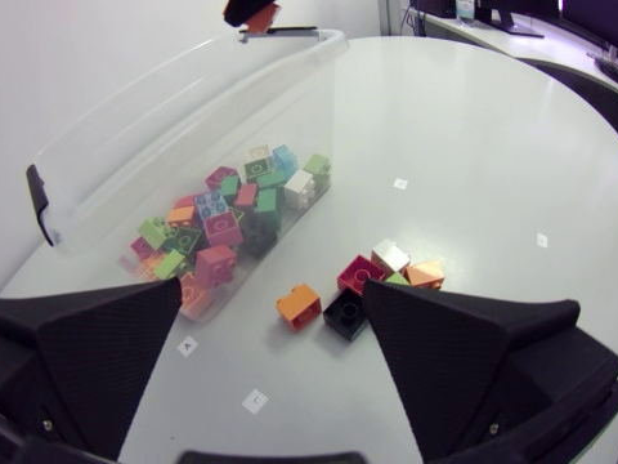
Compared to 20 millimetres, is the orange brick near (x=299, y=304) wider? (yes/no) Yes
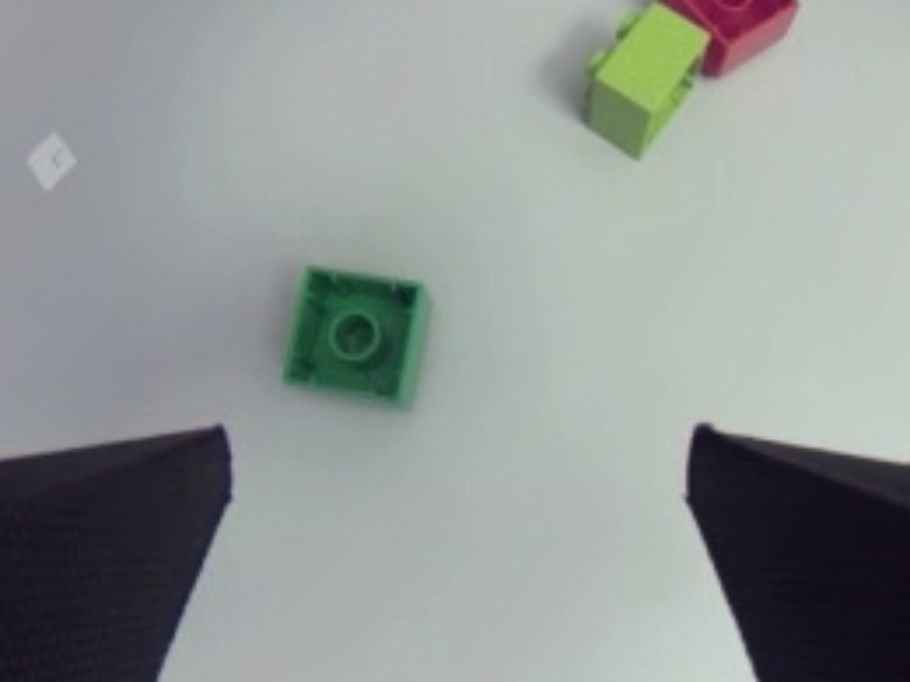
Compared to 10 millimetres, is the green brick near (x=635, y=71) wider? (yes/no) Yes
